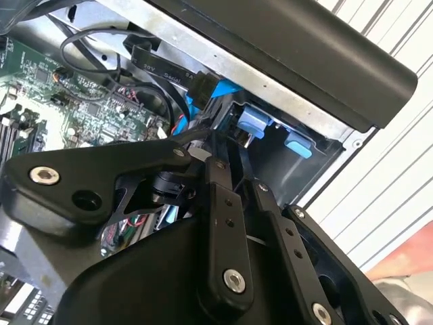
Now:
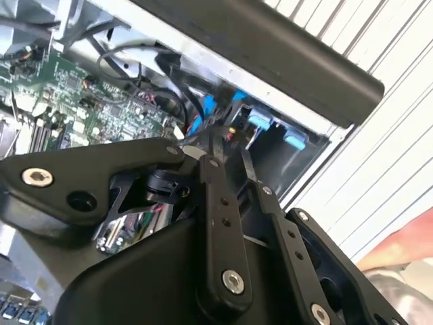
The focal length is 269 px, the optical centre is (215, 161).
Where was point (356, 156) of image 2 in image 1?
[364, 161]
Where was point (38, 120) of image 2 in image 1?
[4, 118]
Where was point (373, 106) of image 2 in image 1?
[400, 105]
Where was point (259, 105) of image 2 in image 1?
[253, 102]
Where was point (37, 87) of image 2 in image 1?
[2, 81]
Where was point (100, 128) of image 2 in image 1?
[76, 128]
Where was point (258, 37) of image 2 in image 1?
[251, 10]
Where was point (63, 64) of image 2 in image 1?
[30, 55]
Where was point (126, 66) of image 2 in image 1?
[104, 58]
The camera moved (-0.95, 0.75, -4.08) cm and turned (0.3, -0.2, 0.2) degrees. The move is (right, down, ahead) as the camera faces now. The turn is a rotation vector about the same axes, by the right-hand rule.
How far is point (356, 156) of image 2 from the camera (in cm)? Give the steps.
Match in image 1: (364, 161)
Lens distortion: small
With the camera's turn undone = (364, 161) rotated by (-0.3, 0.2, -0.2) degrees = (365, 162)
Shift in x = 365 - 356 = 9 px, too small to triangulate
Depth by eye ≈ 37.4 cm
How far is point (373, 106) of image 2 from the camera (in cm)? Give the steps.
Match in image 1: (400, 105)
Lens distortion: small
With the camera's turn undone = (400, 105) rotated by (-0.3, 0.2, -0.2) degrees = (401, 106)
Shift in x = 401 - 373 = 28 px
Pixels from centre = 401 - 215 = 186 px
Depth = (focal length × move right - pixels from centre × move ahead) / shift = (269 × (-0.95) - 186 × (-4.08)) / 28 = (-255.55 - (-758.88)) / 28 = 503.33 / 28 = 18.0 cm
